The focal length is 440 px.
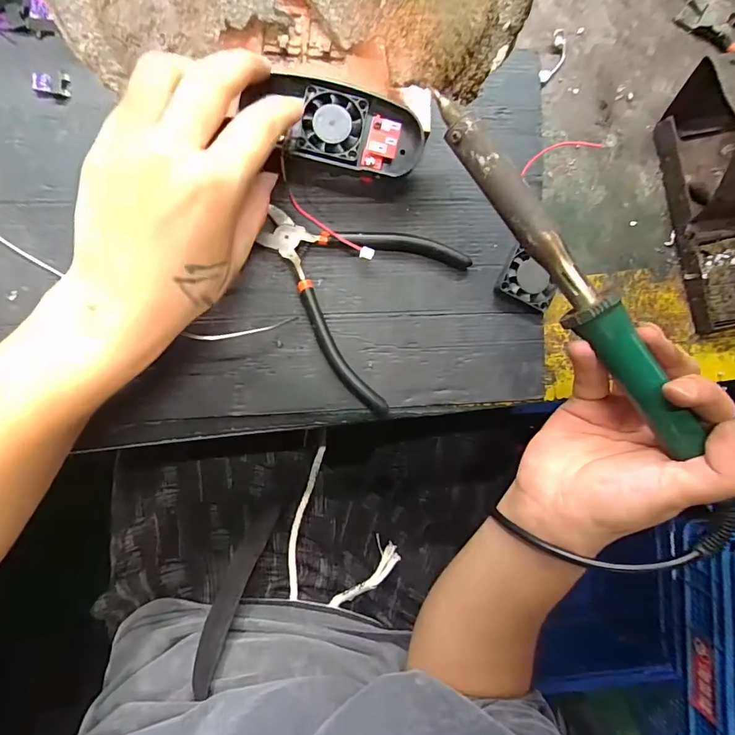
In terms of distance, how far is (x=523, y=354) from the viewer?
12.64 inches

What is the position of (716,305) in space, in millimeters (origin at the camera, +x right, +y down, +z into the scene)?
(254, -45, 320)

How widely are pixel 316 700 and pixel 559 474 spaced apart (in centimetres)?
22.1

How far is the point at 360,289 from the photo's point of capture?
1.029ft

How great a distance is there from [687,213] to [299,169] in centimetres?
27.9

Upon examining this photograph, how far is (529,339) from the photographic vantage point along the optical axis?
321mm

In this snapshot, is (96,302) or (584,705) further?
(584,705)

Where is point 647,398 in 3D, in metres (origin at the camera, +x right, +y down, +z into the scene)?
(0.147, 0.016, 0.232)

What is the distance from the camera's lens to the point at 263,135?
222 millimetres

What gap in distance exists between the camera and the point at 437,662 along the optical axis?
364 millimetres

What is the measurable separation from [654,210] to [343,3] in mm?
267

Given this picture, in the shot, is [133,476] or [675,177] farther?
[133,476]

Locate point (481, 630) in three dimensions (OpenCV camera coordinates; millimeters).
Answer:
(86, 200, 334)

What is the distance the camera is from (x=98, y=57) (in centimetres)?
21.8

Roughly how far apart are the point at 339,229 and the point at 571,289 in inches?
6.20

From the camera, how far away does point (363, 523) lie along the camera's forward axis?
17.53 inches

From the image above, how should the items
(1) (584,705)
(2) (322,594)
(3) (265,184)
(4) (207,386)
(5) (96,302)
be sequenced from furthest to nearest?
(1) (584,705), (2) (322,594), (4) (207,386), (3) (265,184), (5) (96,302)

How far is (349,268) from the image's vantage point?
0.314 m

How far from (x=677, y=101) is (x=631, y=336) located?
0.209 meters

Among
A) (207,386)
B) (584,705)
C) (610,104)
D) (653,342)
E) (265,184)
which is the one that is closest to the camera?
(653,342)

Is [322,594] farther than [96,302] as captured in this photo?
Yes

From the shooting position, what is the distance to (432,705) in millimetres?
302

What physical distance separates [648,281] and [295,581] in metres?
0.387
